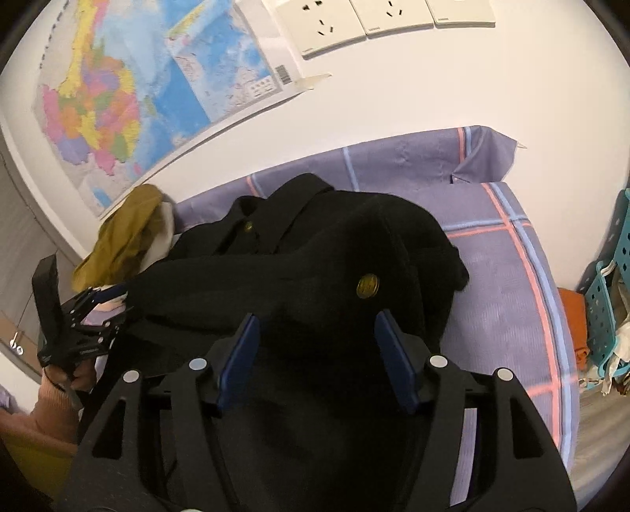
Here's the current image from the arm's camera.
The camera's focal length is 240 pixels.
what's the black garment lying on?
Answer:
A purple cloth with pink and blue stripes
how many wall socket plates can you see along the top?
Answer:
Three
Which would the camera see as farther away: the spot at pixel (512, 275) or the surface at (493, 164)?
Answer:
The surface at (493, 164)
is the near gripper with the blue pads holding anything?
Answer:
No, its jaws are open
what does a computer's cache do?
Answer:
It keeps recently or often used data somewhere fast so it can be fetched again quickly.
